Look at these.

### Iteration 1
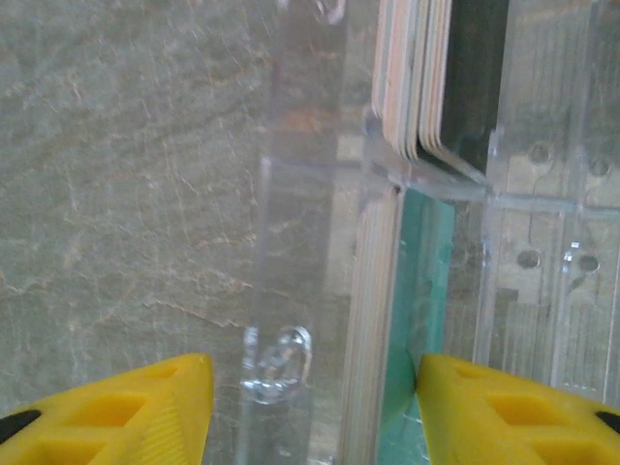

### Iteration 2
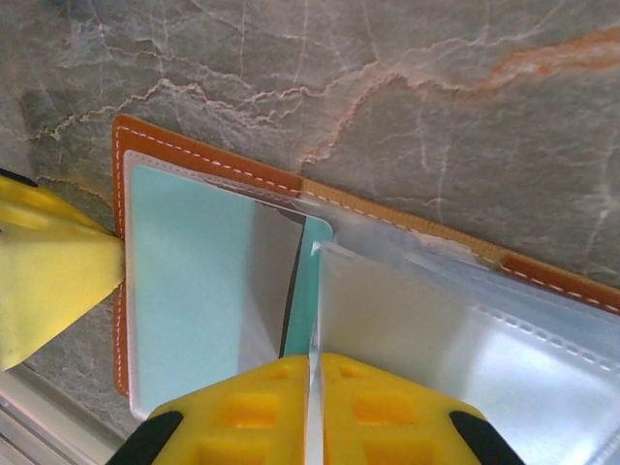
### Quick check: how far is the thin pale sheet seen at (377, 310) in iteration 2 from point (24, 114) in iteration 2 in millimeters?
125 mm

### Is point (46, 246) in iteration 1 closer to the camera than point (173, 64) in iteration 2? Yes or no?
no

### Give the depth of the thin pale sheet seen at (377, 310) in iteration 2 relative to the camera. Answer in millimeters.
78 mm

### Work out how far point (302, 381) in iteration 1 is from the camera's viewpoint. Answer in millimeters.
182 mm

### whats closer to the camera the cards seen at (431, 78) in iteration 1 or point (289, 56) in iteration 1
the cards seen at (431, 78) in iteration 1

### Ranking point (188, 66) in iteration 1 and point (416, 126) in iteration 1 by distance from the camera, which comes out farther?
point (188, 66) in iteration 1

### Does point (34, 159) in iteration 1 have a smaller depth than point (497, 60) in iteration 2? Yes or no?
no

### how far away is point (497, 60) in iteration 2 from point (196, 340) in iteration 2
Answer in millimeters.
98 mm

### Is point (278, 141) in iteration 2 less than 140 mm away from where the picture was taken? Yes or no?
yes

